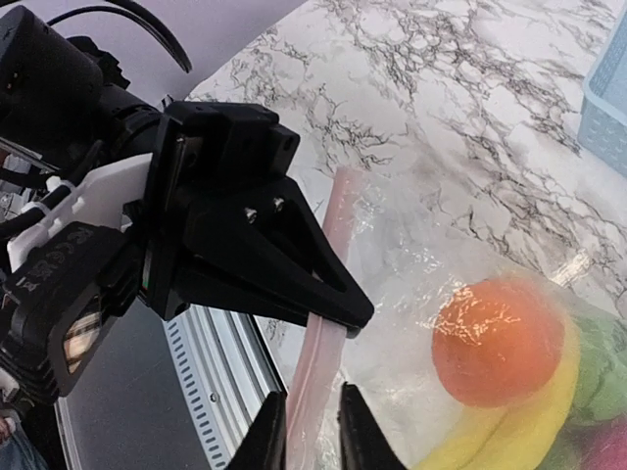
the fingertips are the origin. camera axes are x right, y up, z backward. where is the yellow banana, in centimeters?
[15.7, -9.5, -10.7]

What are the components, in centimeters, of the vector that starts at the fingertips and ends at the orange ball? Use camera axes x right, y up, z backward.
[14.6, -3.2, -12.8]

